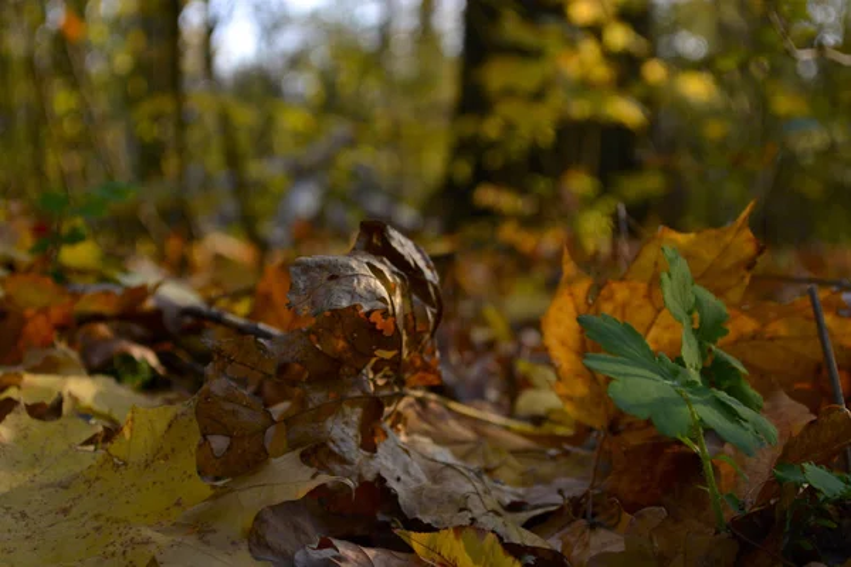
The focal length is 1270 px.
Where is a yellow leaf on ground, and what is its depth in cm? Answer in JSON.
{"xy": [638, 305], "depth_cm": 52.5}
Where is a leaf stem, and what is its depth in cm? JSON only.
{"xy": [707, 465], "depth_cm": 43.0}
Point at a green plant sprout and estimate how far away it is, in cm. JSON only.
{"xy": [682, 377], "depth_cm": 42.6}
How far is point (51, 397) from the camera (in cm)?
56.3
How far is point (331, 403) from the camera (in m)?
0.493
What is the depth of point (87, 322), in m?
0.715
